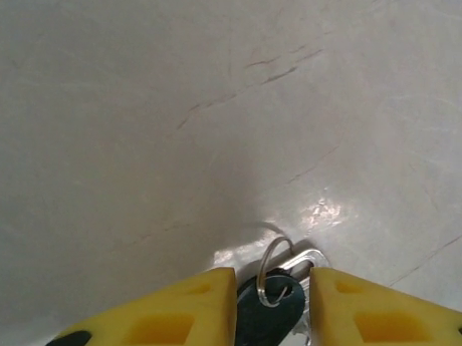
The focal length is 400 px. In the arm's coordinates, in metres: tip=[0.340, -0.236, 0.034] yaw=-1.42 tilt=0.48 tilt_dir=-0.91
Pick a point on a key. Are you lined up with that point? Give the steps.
Key: at (266, 320)
Where the gripper would land: (251, 260)
Offset right in the picture ≈ 0.002 m
Offset up in the picture ≈ -0.018 m
Picture right, in the arm's axes = (cos(yaw), sin(yaw)) = (cos(-1.42), sin(-1.42)) = (0.150, -0.989)
Picture up, in the arm's axes = (-sin(yaw), cos(yaw)) = (0.989, 0.150)
Move = offset right · picture right + offset up · picture up = 0.002 · (0.150, -0.989) + (-0.018) · (0.989, 0.150) = (-0.018, -0.005) m
New position = tip + move = (0.340, -0.236) + (-0.018, -0.005) = (0.322, -0.241) m
Length of the move = √((-0.018)² + (-0.005)²) = 0.019 m
Lined up (within 0.02 m)? 0.019 < 0.02, so yes
